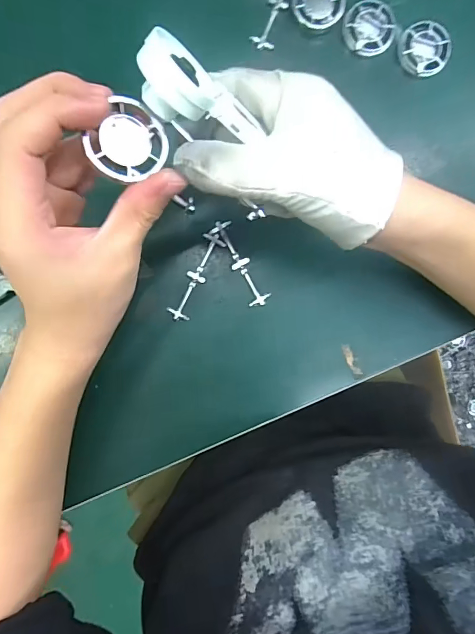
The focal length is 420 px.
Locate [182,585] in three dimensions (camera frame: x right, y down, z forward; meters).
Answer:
(-0.047, 0.230, 0.356)

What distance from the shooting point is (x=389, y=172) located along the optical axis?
0.218m

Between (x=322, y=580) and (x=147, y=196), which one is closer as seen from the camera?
(x=147, y=196)

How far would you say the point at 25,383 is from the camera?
23.9cm

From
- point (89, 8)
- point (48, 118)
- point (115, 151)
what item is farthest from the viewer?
point (89, 8)

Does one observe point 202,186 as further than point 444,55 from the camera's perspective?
No

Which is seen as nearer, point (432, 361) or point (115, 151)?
point (115, 151)

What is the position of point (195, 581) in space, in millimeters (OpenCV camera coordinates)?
(-36, 227, 357)

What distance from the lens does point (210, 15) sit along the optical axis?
323 millimetres

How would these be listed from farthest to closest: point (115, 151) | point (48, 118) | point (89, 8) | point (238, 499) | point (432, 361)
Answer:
1. point (432, 361)
2. point (238, 499)
3. point (89, 8)
4. point (115, 151)
5. point (48, 118)

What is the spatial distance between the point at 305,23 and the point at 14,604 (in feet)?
1.526

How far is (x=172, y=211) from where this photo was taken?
1.051 ft

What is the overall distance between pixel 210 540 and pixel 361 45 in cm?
43.8

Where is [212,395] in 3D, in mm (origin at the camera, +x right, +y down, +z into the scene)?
(-20, 65, 345)

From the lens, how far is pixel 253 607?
1.068 ft

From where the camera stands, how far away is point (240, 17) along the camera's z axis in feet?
1.063

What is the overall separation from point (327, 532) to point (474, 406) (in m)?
0.934

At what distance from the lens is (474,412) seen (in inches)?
42.94

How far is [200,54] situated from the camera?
0.323m

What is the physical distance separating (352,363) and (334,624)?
0.184 metres

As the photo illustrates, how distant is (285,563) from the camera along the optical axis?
0.336 metres

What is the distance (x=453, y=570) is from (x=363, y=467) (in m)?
0.107

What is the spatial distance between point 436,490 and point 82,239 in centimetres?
32.8
